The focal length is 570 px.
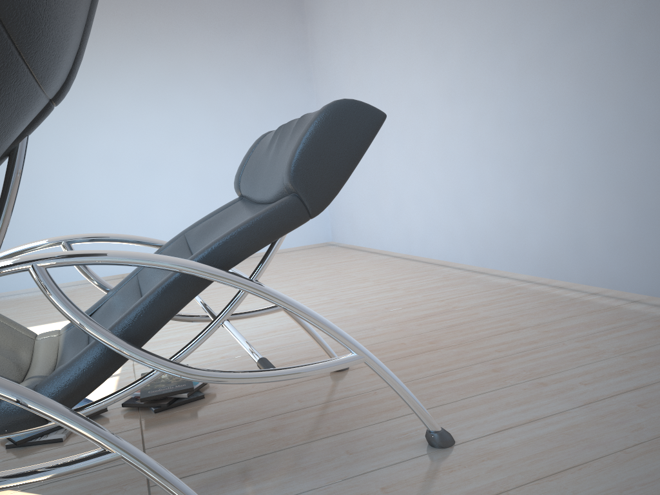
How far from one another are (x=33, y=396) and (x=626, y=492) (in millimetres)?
1236

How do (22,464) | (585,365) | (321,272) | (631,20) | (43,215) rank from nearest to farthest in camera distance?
1. (22,464)
2. (585,365)
3. (631,20)
4. (321,272)
5. (43,215)

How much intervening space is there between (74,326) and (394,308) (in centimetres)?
182

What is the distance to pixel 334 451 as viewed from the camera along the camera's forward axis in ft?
5.26

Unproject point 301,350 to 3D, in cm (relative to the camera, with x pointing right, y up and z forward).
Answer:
(-13, -47, 260)

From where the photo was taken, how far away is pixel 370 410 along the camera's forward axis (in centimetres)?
186

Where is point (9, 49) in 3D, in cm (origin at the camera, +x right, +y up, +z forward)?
(-29, 18, 52)

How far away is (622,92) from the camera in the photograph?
8.76 ft

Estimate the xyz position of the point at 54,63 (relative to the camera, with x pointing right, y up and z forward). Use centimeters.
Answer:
(-33, 22, 69)

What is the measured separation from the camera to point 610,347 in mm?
2186

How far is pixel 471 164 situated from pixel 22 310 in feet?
12.0

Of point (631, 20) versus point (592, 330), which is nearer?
point (592, 330)

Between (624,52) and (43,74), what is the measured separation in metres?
2.68

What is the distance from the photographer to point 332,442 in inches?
65.4

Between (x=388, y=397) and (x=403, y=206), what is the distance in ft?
10.1

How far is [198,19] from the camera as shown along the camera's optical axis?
5923 millimetres

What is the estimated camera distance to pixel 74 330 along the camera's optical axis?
5.78ft

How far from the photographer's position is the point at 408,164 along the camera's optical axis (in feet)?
15.3

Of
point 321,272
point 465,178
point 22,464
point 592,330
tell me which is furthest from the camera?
point 321,272

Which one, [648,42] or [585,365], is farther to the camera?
[648,42]

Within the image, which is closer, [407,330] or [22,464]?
[22,464]

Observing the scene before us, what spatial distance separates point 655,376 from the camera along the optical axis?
1866mm

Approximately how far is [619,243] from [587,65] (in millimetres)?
897
